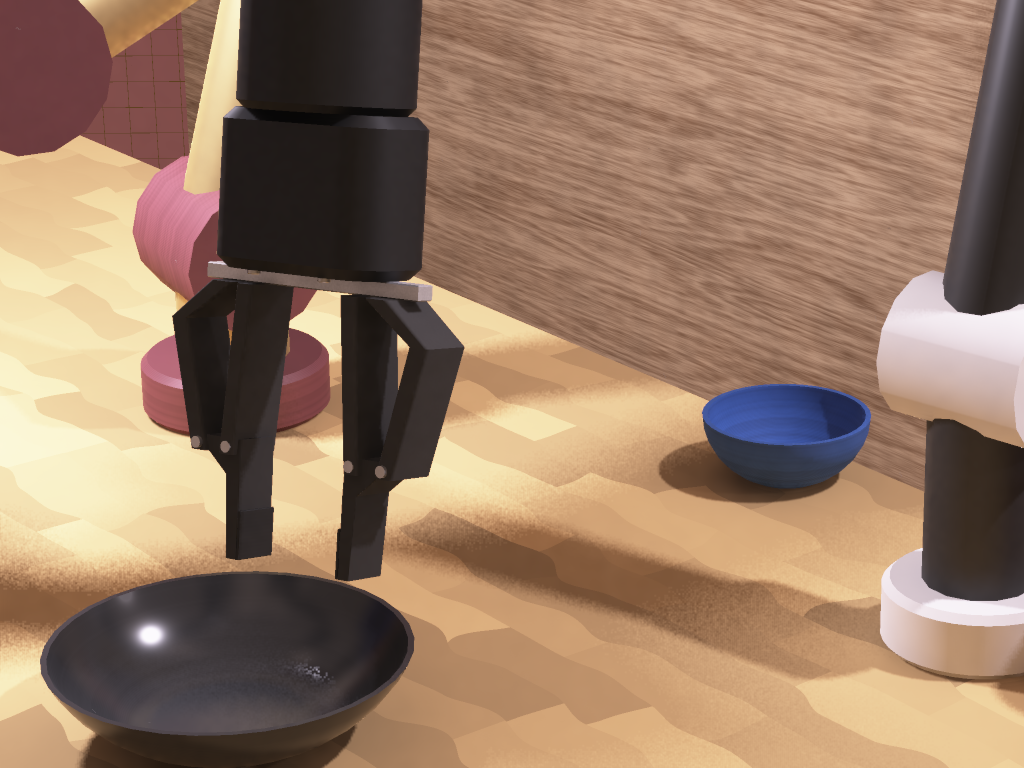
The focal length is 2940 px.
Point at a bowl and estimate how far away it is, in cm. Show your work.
Pixel: (786, 419)
Endpoints: (707, 436), (866, 436)
Apparent size = 866 - 707 = 159 px
Actual size ≈ 9.0 cm
Depth = focal length · actual size / apparent size = 2940 · 9.0 / 159 = 166.4 cm
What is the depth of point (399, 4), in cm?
106.5
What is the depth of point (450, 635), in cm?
151.0
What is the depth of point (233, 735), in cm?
132.4
